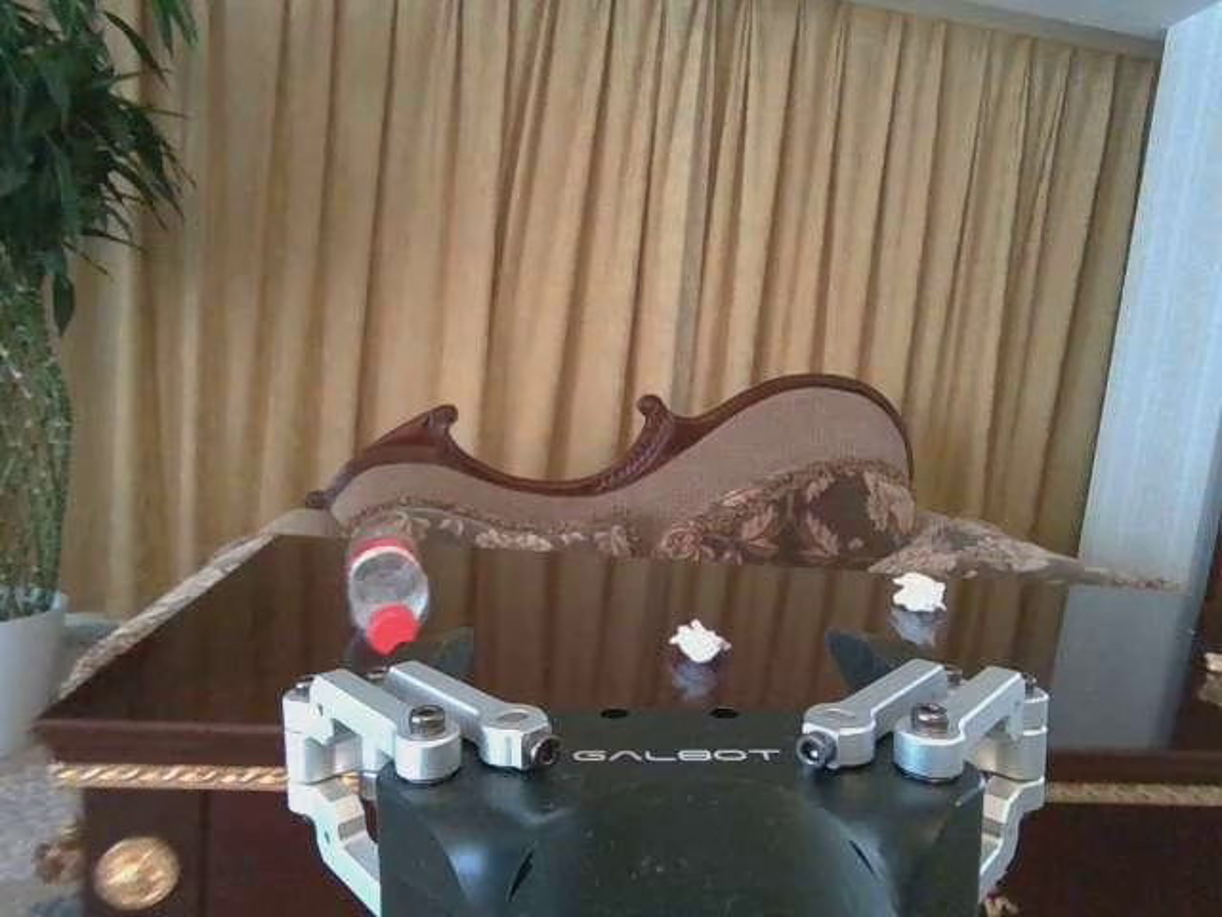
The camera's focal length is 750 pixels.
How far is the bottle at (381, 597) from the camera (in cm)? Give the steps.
Physical size: about 6.1 cm
Opposite edges: (348, 597), (430, 597)
Size in pixels = 430 - 348 = 82 px
Depth = focal length * physical size / size in pixels = 750 * 6.1 / 82 = 55.8 cm
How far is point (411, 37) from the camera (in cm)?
234.7
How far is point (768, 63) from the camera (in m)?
2.532
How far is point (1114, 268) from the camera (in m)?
2.789
